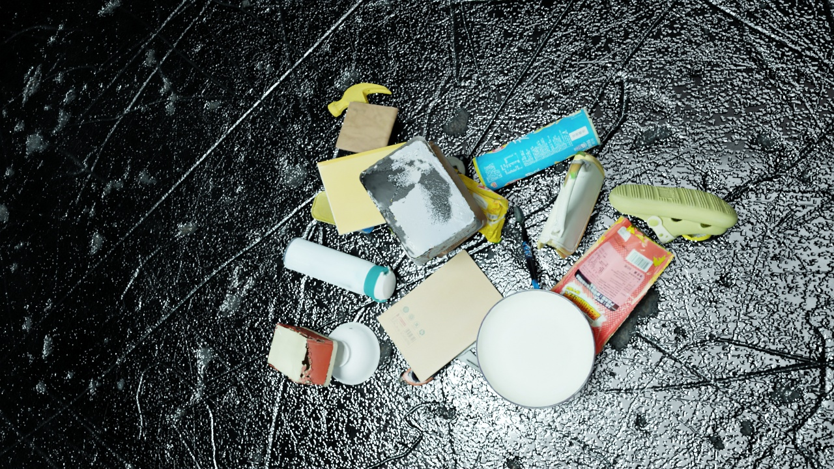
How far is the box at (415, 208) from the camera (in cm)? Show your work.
Edge pixels: (391, 152), (455, 248)
Actual size parallel to the image plane ≈ 19.9 cm
Apparent size = sqrt((455 - 391)^2 + (248 - 152)^2) = 115 px
Focal length ≈ 600 px
Distance = focal length * actual size / apparent size = 600 * 19.9 / 115 = 103.8 cm
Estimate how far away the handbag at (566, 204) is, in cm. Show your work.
Edge pixels: (594, 157), (555, 250)
Actual size parallel to the image plane ≈ 16.2 cm
Apparent size = sqrt((594 - 555)^2 + (250 - 157)^2) = 101 px
Distance = focal length * actual size / apparent size = 600 * 16.2 / 101 = 96.2 cm
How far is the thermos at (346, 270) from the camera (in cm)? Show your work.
Edge pixels: (286, 249), (394, 289)
Actual size parallel to the image plane ≈ 22.3 cm
Apparent size = sqrt((394 - 286)^2 + (289 - 249)^2) = 115 px
Distance = focal length * actual size / apparent size = 600 * 22.3 / 115 = 116.3 cm
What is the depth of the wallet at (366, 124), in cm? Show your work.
Edge pixels: (374, 104), (358, 152)
Actual size parallel to the image plane ≈ 10.0 cm
Apparent size = sqrt((374 - 358)^2 + (152 - 104)^2) = 51 px
Distance = focal length * actual size / apparent size = 600 * 10.0 / 51 = 117.6 cm
